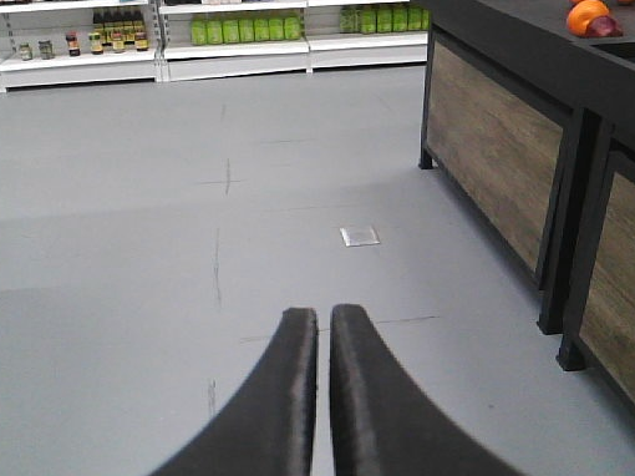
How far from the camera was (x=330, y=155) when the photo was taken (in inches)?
106.39

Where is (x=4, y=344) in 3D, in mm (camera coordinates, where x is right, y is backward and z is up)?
(-817, -1646, -276)

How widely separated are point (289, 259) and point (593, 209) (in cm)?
96.4

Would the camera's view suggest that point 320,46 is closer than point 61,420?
No

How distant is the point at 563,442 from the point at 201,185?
1.65 m

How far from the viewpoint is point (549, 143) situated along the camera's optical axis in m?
1.45

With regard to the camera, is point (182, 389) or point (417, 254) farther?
point (417, 254)

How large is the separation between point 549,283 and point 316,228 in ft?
2.77

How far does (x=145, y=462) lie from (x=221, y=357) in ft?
1.08

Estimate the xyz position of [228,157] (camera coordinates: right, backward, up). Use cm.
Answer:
(-39.5, -271.2, 35.6)

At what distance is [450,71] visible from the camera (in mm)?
2080

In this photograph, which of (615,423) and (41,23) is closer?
(615,423)

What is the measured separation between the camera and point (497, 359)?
152.1cm

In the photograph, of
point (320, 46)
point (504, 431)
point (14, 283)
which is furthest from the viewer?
point (320, 46)

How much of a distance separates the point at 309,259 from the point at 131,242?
2.015 ft

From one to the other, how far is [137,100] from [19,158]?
907 millimetres

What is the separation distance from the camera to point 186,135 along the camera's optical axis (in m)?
2.98

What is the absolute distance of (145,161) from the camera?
269.6cm

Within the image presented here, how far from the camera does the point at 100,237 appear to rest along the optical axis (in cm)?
212.1

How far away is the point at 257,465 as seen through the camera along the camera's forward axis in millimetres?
69

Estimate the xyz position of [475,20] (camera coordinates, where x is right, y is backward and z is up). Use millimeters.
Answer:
(423, -1632, 585)

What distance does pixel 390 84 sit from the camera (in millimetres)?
3623

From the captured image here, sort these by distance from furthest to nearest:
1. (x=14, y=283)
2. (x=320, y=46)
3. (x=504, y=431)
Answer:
(x=320, y=46) → (x=14, y=283) → (x=504, y=431)
